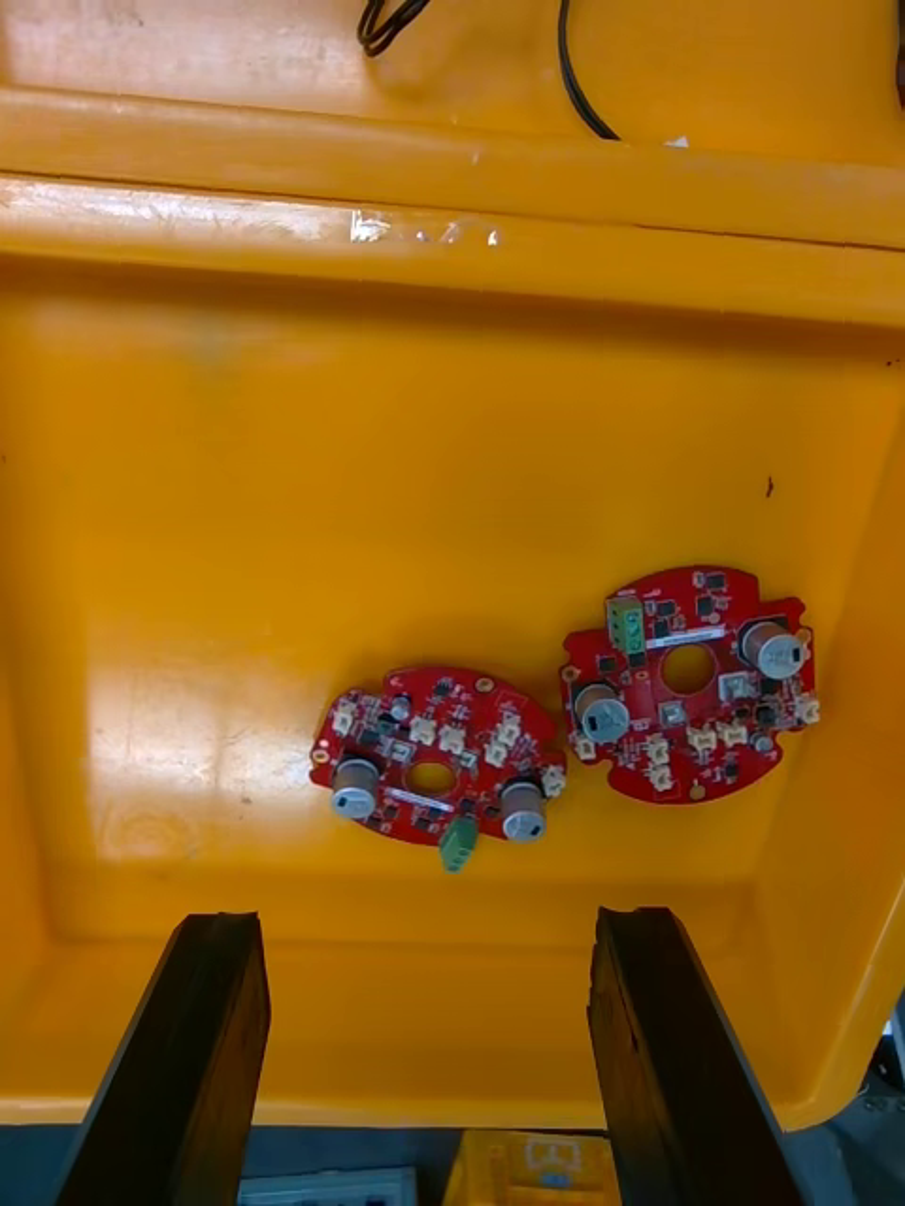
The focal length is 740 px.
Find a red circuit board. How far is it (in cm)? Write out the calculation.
Location: (730, 726)
Edge pixels: (564, 708), (812, 662)
Apparent span = sqrt((812 - 564)^2 + (708 - 662)^2) = 252 px
Physical span ≈ 9.1 cm
Depth = focal length * physical span / apparent span = 740 * 9.1 / 252 = 26.7 cm
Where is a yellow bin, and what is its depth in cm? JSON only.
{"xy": [246, 407], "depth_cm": 23.1}
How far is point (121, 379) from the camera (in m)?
0.226
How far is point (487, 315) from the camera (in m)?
0.222
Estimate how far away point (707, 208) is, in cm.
15.6
